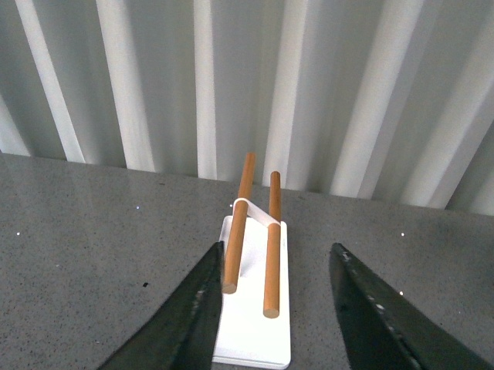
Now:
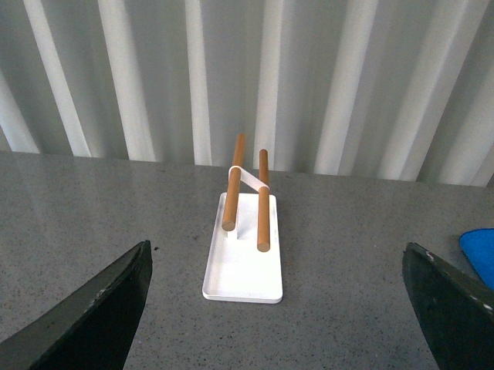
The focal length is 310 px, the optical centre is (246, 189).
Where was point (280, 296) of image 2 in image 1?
[288, 361]
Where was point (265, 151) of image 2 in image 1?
[277, 173]
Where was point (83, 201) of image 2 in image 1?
[70, 218]
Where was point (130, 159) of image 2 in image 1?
[128, 167]
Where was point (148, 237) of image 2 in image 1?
[138, 268]
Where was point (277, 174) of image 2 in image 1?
[289, 194]
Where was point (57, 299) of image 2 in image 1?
[20, 350]
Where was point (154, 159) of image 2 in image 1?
[154, 169]
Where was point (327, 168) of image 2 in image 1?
[346, 189]
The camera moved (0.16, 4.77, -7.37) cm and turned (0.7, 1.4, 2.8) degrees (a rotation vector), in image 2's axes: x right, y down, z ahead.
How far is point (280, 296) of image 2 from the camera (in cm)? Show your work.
Match in image 1: (288, 361)
Lens distortion: small
Corrected for the turn = (288, 361) rotated by (-0.7, -1.4, -2.8) degrees = (289, 363)
Disparity in y = 363 - 296 = 67 px
Pixels from centre = 363 - 189 = 174 px
Depth = (focal length · move down - pixels from centre · move ahead) / disparity = (310 · 4.77 - 174 · (-7.37)) / 67 = (1478.7 - (-1282.38)) / 67 = 2761.08 / 67 = 41.2 cm
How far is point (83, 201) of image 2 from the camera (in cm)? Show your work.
Match in image 1: (70, 218)
Lens distortion: small
Corrected for the turn = (70, 218) rotated by (-0.7, -1.4, -2.8) degrees = (61, 231)
Disparity in y = 231 - 201 = 30 px
Pixels from centre = 231 - 189 = 42 px
Depth = (focal length · move down - pixels from centre · move ahead) / disparity = (310 · 4.77 - 42 · (-7.37)) / 30 = (1478.7 - (-309.54)) / 30 = 1788.24 / 30 = 59.6 cm
